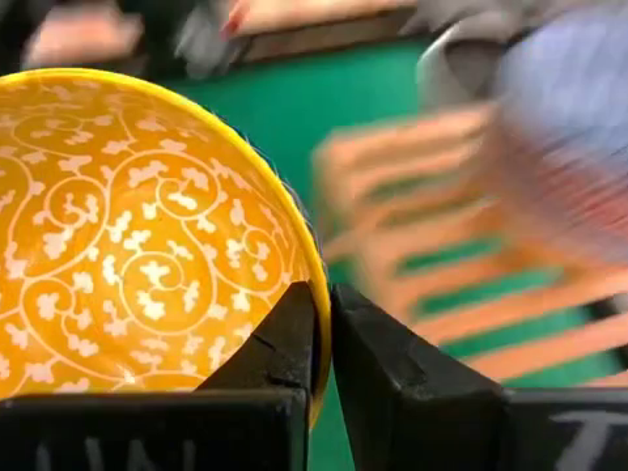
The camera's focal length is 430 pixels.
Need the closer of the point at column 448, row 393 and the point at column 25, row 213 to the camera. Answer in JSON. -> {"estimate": "point at column 448, row 393"}
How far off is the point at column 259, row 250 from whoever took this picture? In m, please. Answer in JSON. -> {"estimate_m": 0.132}
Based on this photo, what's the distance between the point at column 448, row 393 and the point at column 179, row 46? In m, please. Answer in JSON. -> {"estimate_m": 0.558}
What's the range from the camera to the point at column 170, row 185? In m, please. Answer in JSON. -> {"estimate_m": 0.133}
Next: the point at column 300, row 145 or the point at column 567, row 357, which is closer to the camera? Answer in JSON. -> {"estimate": "point at column 567, row 357"}
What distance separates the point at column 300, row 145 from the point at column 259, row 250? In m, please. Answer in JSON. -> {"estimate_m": 0.378}
